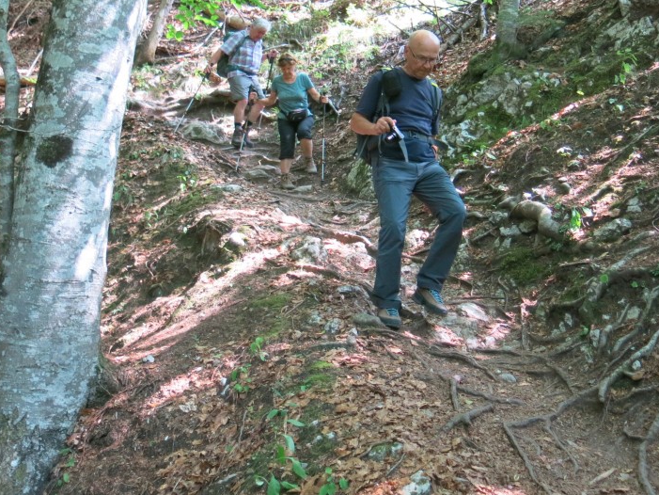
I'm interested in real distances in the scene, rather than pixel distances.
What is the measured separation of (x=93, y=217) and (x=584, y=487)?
3.78 meters

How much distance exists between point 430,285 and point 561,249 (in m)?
1.63

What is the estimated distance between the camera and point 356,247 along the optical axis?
21.9ft

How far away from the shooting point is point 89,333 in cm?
431

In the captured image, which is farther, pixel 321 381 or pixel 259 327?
pixel 259 327

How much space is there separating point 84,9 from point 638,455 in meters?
4.77

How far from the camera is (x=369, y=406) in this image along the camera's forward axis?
365cm

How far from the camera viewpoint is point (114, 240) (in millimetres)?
8276

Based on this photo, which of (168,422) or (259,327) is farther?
(259,327)

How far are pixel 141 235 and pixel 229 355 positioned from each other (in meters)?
4.06

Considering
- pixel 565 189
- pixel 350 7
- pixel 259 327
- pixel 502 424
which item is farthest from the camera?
pixel 350 7

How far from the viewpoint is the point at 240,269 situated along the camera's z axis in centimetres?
605

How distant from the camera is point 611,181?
5.70 metres

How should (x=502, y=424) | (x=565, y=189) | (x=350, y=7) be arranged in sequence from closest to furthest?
(x=502, y=424) → (x=565, y=189) → (x=350, y=7)

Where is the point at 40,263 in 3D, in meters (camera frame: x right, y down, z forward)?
(-2.04, 0.10, 4.00)

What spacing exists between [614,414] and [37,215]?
431cm

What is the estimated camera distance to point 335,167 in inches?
398

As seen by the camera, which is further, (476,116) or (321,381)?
(476,116)

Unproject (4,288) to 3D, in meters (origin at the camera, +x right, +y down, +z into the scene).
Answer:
(-2.31, 0.28, 4.04)

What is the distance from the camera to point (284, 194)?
9.08 m

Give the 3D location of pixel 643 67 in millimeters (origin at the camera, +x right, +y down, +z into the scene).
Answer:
(4375, -2507, 7034)

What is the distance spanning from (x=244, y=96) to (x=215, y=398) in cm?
708

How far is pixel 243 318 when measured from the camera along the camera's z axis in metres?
5.21
